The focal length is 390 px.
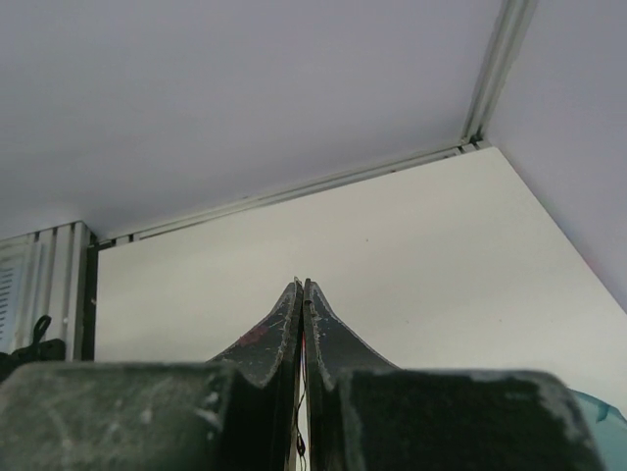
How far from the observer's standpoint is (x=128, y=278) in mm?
590

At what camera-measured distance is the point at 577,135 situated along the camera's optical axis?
51.3cm

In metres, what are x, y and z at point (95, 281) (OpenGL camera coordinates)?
(-0.347, -0.067, -0.607)

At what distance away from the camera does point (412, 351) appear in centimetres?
49.7

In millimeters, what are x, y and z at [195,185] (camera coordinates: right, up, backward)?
(-203, 91, -661)

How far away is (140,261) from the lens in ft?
1.981

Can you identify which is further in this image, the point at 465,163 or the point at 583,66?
the point at 465,163

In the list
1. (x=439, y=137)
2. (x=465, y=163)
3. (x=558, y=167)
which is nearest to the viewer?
(x=558, y=167)

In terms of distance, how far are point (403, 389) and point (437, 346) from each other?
506 millimetres

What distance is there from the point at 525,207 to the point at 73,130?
676 mm

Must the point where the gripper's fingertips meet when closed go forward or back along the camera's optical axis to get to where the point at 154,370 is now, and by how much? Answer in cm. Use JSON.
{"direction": "back", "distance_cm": 11.5}

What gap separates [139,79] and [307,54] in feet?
0.731

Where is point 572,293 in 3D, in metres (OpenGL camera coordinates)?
(0.357, -0.076, -0.522)

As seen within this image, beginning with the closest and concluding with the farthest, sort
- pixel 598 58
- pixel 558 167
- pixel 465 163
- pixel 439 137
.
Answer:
pixel 598 58
pixel 558 167
pixel 465 163
pixel 439 137

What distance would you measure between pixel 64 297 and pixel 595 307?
0.760 meters

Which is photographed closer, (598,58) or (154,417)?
(154,417)

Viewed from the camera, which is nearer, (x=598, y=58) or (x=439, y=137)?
(x=598, y=58)

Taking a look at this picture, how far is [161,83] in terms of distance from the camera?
50.1 cm

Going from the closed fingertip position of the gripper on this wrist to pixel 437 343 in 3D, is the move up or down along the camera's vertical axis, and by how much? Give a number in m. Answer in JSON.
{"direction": "down", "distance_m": 0.117}

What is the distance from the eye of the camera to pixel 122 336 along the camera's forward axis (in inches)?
21.17

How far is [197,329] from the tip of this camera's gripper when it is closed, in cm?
43.1

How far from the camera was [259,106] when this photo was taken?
1.870 ft

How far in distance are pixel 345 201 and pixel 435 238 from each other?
0.156 m

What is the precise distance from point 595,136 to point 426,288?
29.1cm

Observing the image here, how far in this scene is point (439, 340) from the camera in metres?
0.502

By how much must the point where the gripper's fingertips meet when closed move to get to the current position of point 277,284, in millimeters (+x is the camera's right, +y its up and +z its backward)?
(-49, -46, -415)

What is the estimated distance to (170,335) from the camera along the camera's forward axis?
1.749 feet
